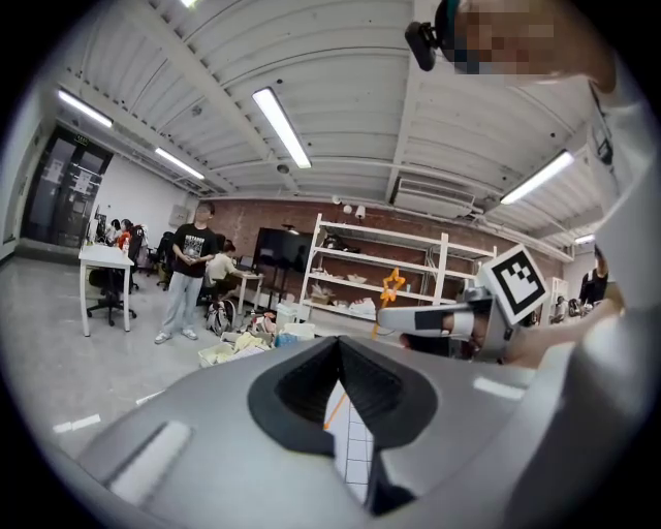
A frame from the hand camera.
Prompt: How far away from the viewer does the spot at pixel (201, 209) sit, in m? Leave out the unit.
Response: 1.39

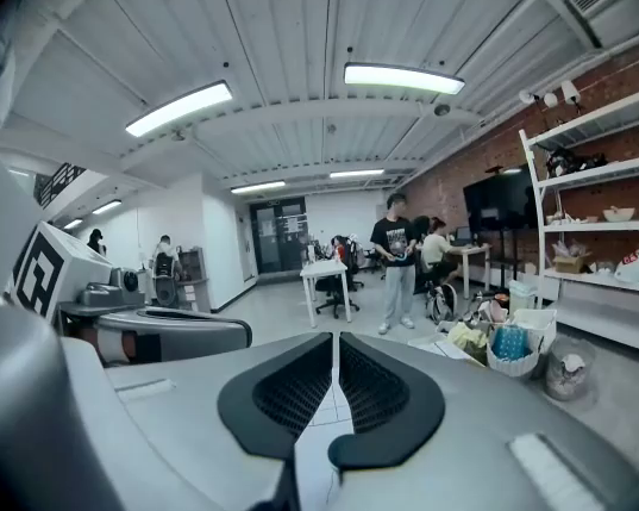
Prompt: How far away from the viewer does the spot at pixel (279, 293) sit, in m? Leave out the unit.
Response: 4.29

